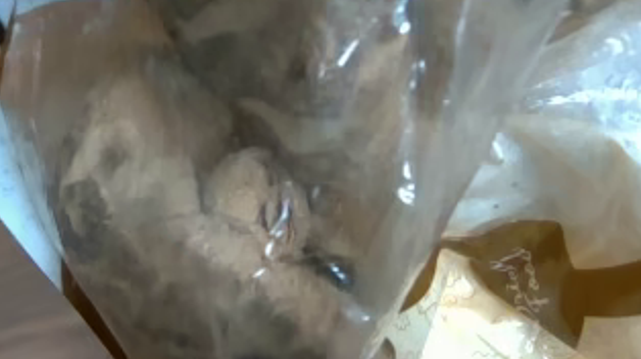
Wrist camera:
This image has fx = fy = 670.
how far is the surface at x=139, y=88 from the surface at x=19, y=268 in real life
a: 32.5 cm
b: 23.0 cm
b

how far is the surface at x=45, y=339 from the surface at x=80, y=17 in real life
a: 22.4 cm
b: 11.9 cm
a

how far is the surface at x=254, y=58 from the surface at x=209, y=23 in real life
0.7 cm.

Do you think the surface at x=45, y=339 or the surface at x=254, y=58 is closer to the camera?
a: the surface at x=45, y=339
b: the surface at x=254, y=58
b

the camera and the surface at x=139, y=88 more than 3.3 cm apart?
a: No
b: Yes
b

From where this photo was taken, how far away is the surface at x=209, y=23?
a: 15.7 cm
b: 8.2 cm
b

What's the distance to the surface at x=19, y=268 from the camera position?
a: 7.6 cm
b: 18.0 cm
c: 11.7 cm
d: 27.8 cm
d

